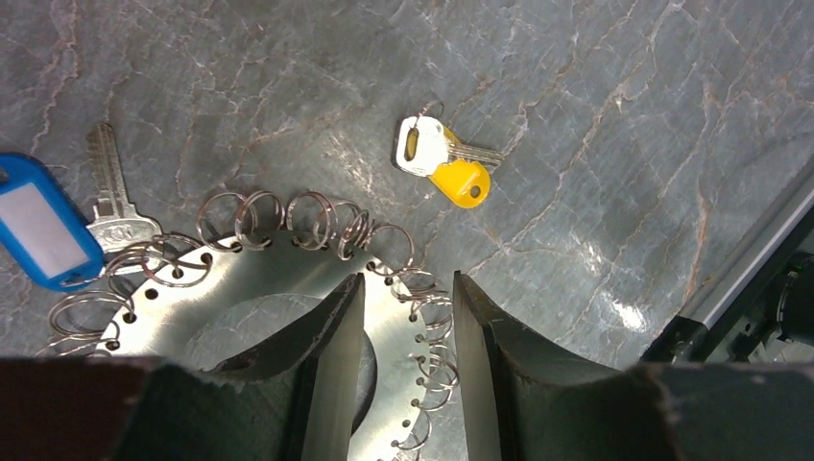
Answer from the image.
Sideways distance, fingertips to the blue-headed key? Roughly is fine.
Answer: Left 12 centimetres
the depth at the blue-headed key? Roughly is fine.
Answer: 14 centimetres
